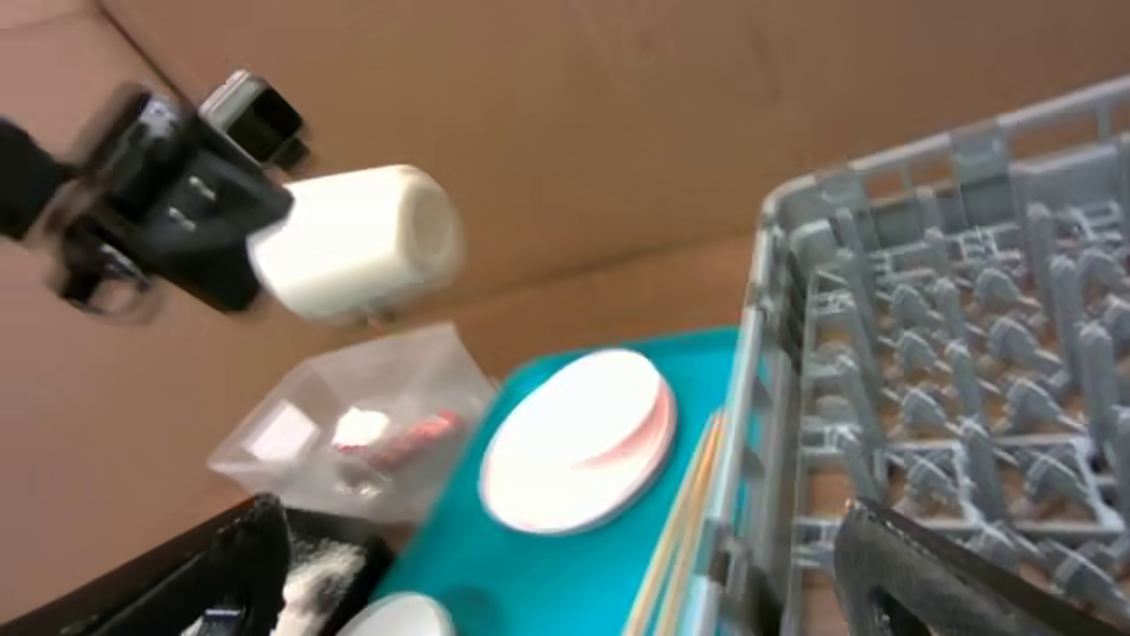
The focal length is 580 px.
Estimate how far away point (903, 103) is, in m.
0.527
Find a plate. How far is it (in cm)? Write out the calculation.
Location: (576, 442)
Edge pixels: (497, 518), (665, 378)
Apparent span = sqrt((665 - 497)**2 + (518 - 378)**2) = 219 px
True span ~ 18.2 cm
Depth = focal length * true span / apparent span = 580 * 18.2 / 219 = 48.2 cm
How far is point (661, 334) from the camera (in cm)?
59.4
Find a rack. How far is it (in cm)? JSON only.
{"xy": [952, 299], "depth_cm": 40.9}
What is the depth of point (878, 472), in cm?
35.1
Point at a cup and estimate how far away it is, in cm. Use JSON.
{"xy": [362, 239], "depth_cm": 27.1}
